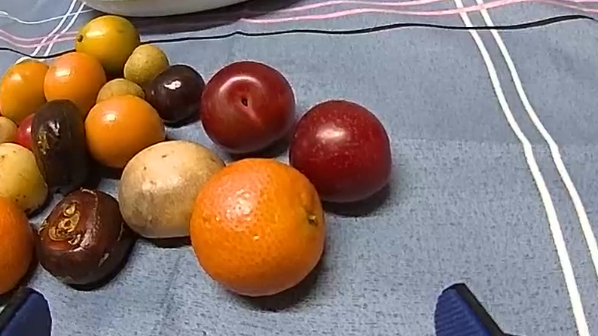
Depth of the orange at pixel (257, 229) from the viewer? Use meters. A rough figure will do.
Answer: 0.13 m
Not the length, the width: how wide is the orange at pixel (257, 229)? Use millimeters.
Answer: 43 mm
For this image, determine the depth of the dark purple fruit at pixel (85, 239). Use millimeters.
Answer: 170 mm
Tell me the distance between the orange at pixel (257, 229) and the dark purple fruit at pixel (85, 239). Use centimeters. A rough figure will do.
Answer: 7 cm
